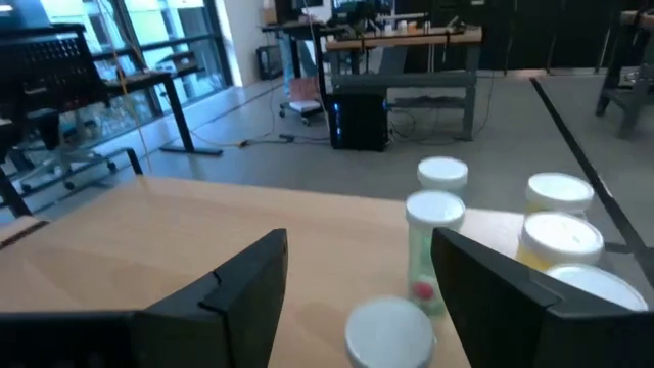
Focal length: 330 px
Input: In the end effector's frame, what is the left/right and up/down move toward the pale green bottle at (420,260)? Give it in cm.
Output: right 3.2, then down 3.7
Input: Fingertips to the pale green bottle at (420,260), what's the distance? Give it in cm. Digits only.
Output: 6.6
